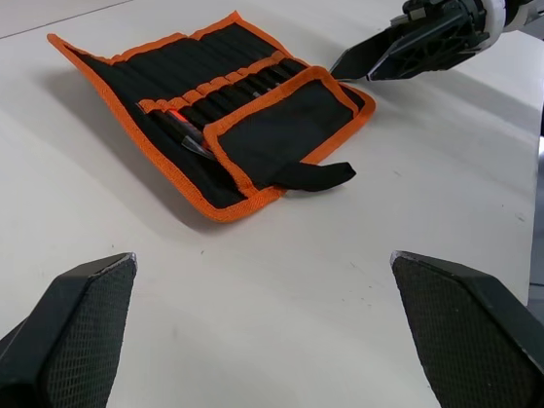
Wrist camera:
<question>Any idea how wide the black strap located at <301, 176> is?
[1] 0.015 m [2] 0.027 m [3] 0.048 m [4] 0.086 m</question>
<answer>1</answer>
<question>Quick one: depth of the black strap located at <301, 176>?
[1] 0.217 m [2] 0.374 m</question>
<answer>1</answer>
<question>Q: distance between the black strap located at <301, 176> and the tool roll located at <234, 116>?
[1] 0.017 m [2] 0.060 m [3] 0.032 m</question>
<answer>2</answer>
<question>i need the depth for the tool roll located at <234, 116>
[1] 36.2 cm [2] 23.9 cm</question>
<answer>2</answer>
